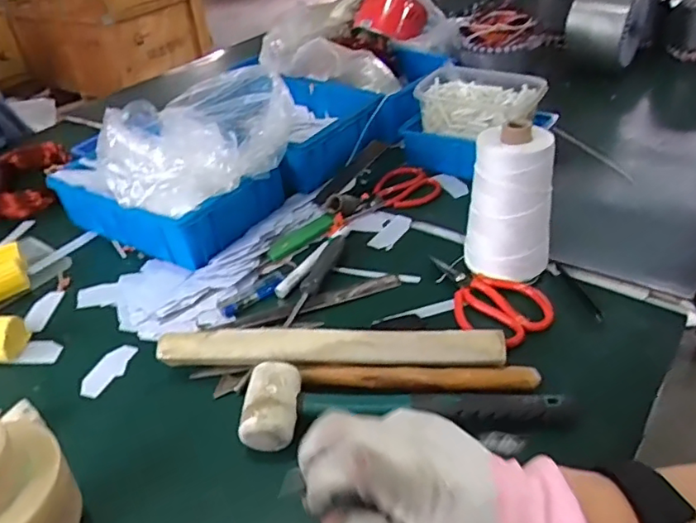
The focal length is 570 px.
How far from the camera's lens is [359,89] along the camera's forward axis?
36.35 inches

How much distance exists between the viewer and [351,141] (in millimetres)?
849

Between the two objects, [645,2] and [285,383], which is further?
[645,2]

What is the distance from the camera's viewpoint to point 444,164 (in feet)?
2.701

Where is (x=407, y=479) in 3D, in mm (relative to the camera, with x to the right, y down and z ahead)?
(28, 102, 266)

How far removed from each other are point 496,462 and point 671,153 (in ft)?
2.383

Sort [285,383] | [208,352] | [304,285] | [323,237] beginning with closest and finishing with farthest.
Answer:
[285,383] < [208,352] < [304,285] < [323,237]

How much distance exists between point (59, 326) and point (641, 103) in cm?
102.7

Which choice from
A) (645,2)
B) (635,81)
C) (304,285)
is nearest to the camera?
(304,285)

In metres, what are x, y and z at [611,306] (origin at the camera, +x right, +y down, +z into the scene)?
(0.269, 0.046, 0.582)

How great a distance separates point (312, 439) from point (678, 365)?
1428 millimetres

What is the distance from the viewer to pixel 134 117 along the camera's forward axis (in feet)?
2.413

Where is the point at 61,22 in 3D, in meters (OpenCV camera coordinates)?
(-1.184, -0.986, 2.357)

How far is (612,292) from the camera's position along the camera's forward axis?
0.602 meters

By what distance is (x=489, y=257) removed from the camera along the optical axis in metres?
0.638

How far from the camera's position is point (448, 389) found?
1.718 feet

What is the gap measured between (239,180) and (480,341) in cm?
34.6

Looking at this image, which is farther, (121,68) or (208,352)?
(121,68)

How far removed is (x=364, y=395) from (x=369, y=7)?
2.580 ft

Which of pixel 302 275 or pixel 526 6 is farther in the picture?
pixel 526 6

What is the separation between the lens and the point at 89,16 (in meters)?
2.397

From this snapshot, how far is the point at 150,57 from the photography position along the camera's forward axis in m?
2.470

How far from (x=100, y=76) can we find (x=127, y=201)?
2.148 meters
